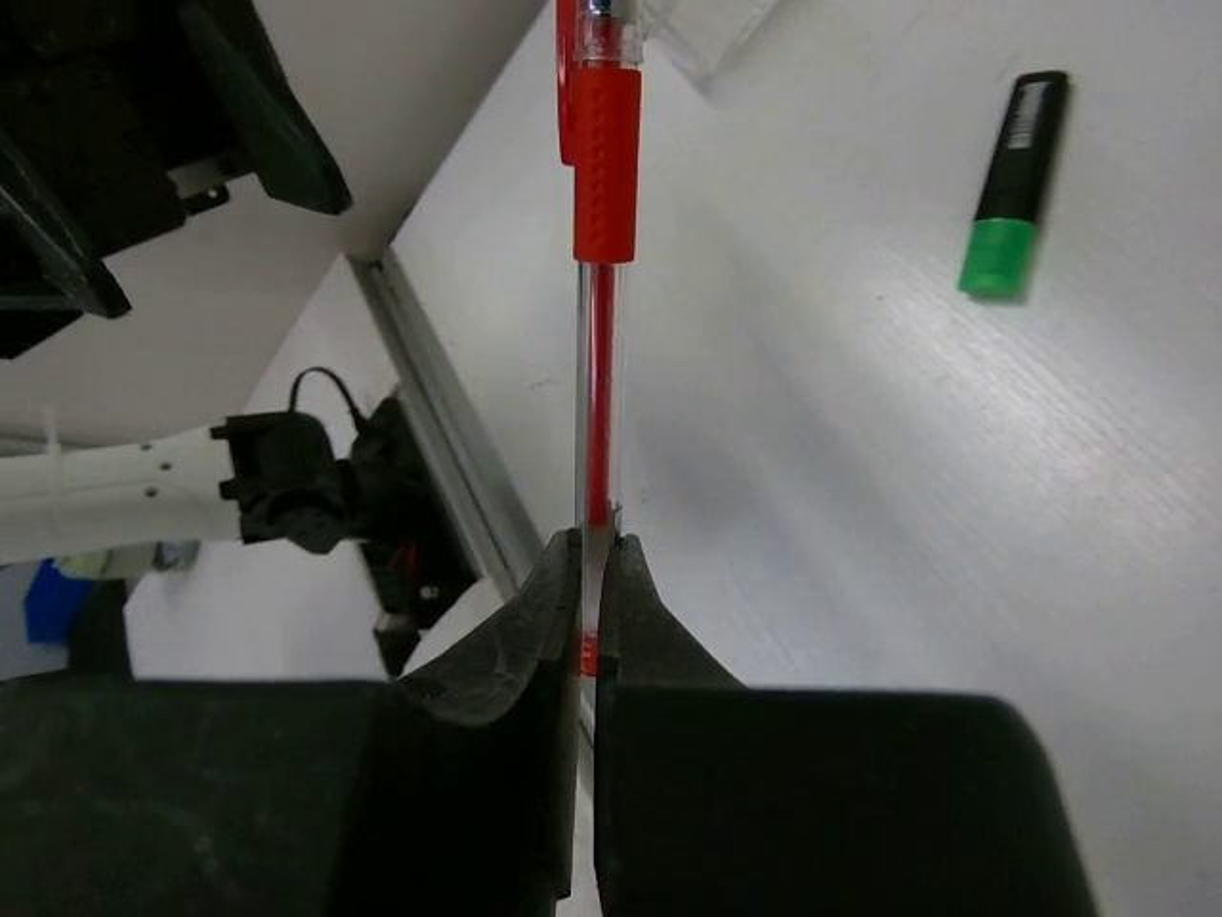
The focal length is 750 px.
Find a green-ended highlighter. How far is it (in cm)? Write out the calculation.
Pixel: (1012, 199)
Edge pixels: (988, 298), (1044, 74)
Size in the image = sqrt((1044 - 988)^2 + (298 - 74)^2) = 231 px
True size: about 10.5 cm
Distance from the camera = focal length * true size / size in the image = 750 * 10.5 / 231 = 34.1 cm
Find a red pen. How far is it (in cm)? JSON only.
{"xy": [600, 77], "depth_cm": 11.3}
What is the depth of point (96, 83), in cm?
21.6
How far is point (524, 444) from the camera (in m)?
0.540
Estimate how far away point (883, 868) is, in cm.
2.9
